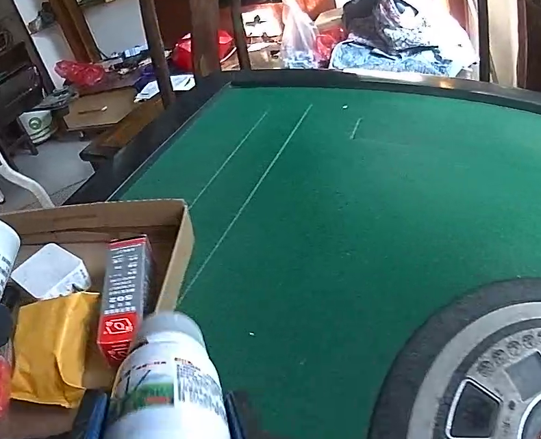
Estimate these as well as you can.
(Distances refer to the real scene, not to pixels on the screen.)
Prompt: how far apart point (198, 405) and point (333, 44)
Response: 73.6 in

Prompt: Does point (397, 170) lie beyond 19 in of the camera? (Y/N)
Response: N

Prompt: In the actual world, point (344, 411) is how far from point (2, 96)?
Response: 67.2 in

